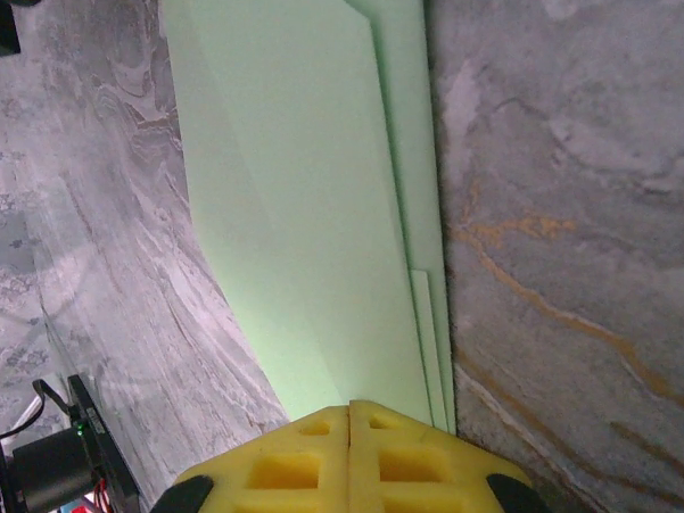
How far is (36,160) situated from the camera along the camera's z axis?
1.269ft

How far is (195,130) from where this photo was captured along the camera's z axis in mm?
128

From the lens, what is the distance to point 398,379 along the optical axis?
82 millimetres

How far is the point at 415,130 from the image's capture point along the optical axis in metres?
0.07

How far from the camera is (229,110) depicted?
0.11m

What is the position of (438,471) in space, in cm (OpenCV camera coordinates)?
(1.5, 3.4, 7.0)

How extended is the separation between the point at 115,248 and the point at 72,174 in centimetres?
8.4

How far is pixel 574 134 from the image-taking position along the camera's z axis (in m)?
0.05

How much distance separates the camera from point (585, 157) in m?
0.05

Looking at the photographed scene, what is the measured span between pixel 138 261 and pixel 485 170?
183 mm

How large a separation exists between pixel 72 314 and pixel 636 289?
45.5cm

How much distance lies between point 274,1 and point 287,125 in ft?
0.08

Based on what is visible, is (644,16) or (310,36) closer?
(644,16)

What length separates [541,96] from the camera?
5.4 centimetres

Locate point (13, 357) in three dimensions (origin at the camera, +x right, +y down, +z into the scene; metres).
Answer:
(-0.465, 0.143, 0.625)

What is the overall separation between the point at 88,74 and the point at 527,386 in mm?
231

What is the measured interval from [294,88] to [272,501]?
72 mm

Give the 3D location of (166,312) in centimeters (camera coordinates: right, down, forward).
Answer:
(-7.4, 2.4, 18.7)

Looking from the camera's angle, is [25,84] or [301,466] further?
[25,84]

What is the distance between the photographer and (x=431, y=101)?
0.219ft

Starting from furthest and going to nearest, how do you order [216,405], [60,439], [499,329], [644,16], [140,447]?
[60,439]
[140,447]
[216,405]
[499,329]
[644,16]

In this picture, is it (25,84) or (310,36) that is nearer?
(310,36)

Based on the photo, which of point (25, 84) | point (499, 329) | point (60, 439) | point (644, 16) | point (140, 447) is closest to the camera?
point (644, 16)
